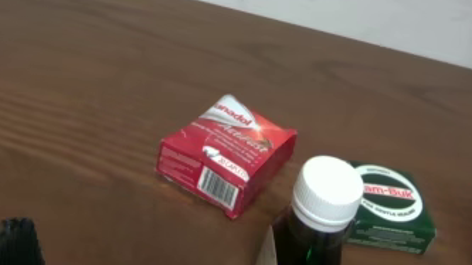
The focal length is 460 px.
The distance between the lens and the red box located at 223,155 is 12.5 inches.
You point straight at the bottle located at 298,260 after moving 1.0 inches to the right and 3.9 inches down.
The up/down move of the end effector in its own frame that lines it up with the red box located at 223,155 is 4.6 inches down.
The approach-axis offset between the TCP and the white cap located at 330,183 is 3.6 inches.
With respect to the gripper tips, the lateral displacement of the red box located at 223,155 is 0.7 inches to the left.
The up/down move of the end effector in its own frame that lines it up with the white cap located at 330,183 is 2.4 inches down.
